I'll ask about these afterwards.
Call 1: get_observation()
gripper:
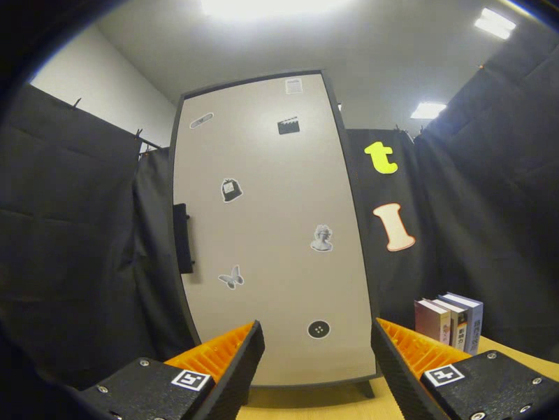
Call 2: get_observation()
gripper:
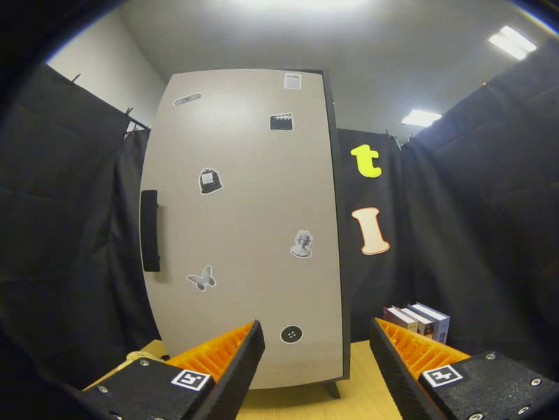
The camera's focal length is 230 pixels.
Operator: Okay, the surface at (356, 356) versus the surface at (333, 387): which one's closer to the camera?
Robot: The surface at (333, 387)
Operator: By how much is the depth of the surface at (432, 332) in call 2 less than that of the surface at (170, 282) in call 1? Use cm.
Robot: 80.1 cm
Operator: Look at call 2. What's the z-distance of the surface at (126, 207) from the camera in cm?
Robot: 123.4 cm
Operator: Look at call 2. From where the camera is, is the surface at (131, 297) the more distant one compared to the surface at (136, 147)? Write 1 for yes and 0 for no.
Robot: 0
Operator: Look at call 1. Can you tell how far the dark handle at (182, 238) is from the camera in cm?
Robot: 41.5 cm
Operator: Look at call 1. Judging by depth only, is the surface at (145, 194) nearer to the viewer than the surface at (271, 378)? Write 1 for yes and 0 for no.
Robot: 0
